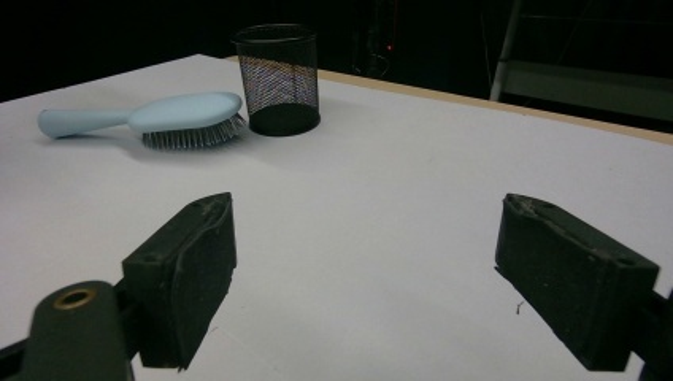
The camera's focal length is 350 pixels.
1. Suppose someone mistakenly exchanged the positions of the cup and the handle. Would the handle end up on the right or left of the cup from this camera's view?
Right
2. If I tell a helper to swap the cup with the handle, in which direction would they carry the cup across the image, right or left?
Left
